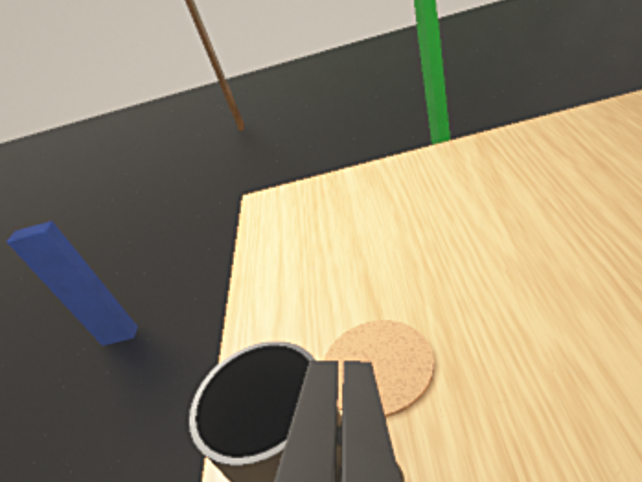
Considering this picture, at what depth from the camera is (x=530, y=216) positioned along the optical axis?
1.439 ft

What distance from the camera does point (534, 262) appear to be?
0.391m

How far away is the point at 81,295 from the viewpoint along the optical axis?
1768 millimetres

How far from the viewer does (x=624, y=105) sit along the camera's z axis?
0.545m

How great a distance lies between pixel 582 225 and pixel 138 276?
216.8 cm

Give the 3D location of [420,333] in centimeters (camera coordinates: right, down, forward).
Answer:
(8.1, 7.5, 36.1)

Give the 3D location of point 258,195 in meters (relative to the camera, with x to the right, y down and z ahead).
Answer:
(-0.079, -0.057, 0.615)

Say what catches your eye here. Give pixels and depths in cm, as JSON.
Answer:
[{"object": "mug", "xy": [254, 414], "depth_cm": 28.7}, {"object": "coaster", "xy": [390, 357], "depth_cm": 35.1}]

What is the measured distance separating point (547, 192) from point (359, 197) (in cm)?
20.3

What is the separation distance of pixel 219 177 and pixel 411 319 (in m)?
2.621

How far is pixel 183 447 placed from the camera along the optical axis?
1.444 meters

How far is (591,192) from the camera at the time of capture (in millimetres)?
441

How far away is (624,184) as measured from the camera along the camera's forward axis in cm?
43.6

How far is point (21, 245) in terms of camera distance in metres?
1.624
